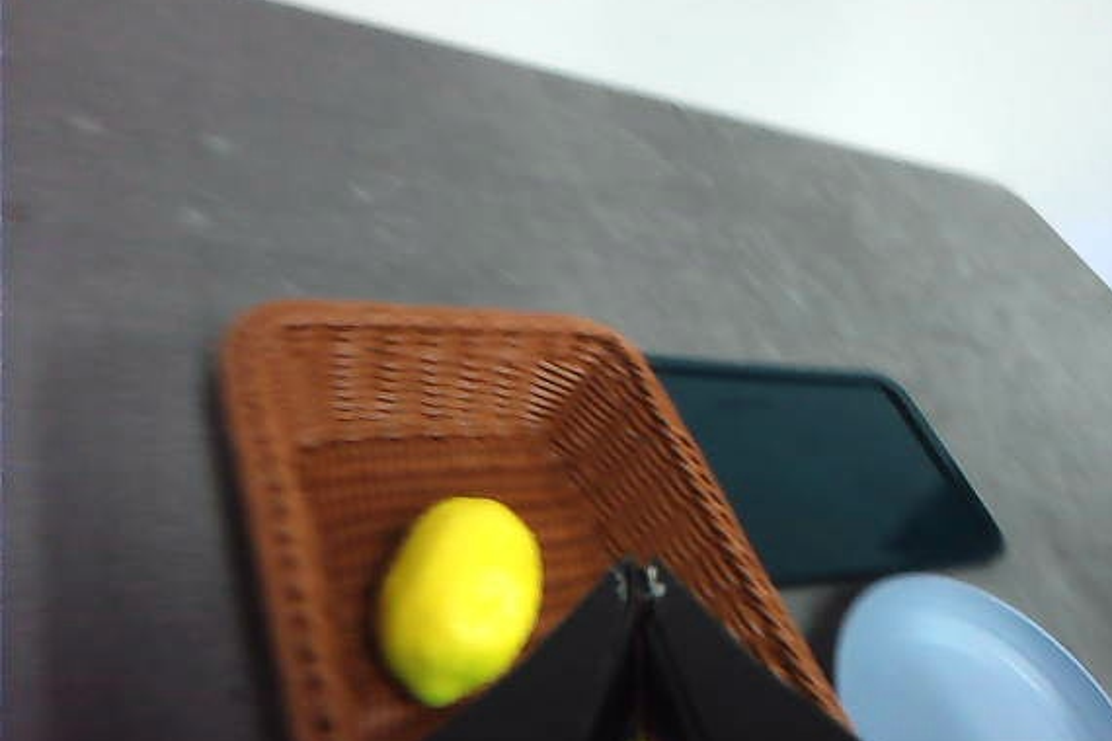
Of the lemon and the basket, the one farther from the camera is the basket.
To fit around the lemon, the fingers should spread 5.5 centimetres.
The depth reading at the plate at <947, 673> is 47.6 centimetres.
